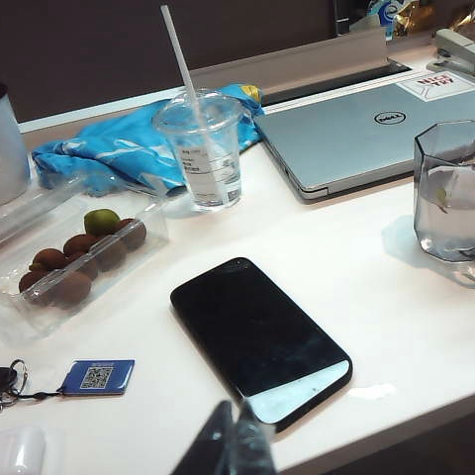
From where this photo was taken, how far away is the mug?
34.4 cm from the camera.
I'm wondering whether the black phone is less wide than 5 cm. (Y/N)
N
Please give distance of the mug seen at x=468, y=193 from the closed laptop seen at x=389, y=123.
approx 26.8 cm
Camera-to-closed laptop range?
About 58.6 cm.
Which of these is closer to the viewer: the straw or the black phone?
The black phone is closer to the camera.
